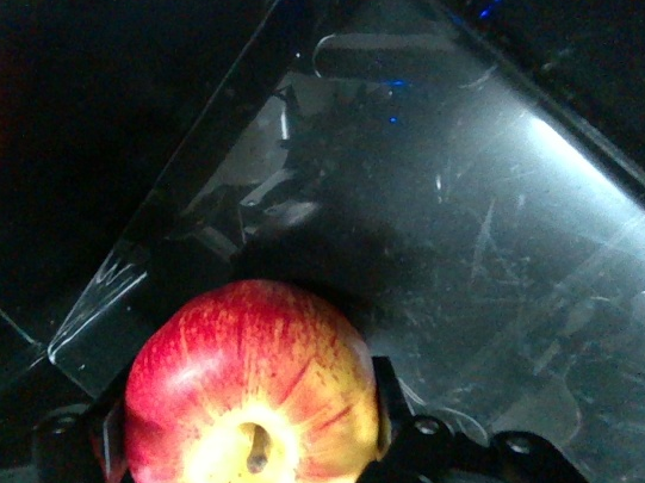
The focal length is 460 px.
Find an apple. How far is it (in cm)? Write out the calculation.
Pixel: (252, 401)
Endpoints: (126, 388), (374, 388)
Apparent span = 374 - 126 = 248 px
True span ≈ 6.9 cm
Depth = focal length · true span / apparent span = 460 · 6.9 / 248 = 12.8 cm
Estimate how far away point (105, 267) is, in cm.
19.1
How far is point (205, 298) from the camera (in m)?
0.141
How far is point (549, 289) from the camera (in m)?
0.149
